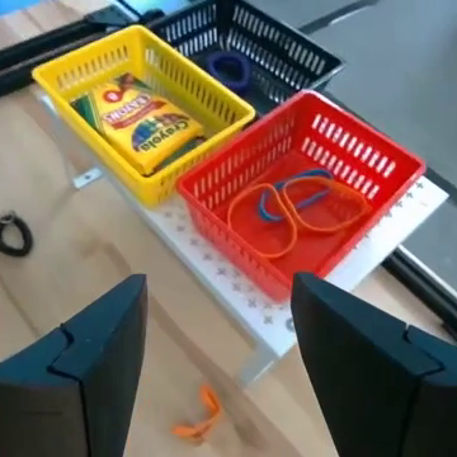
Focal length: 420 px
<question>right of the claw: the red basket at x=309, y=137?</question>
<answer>Yes</answer>
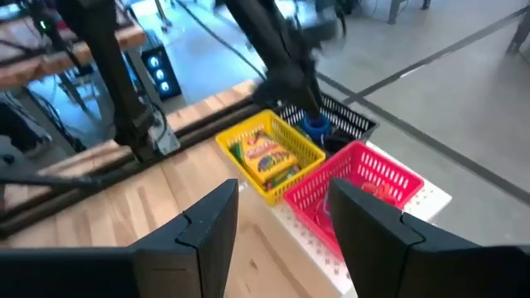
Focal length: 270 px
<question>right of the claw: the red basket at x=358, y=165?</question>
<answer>Yes</answer>
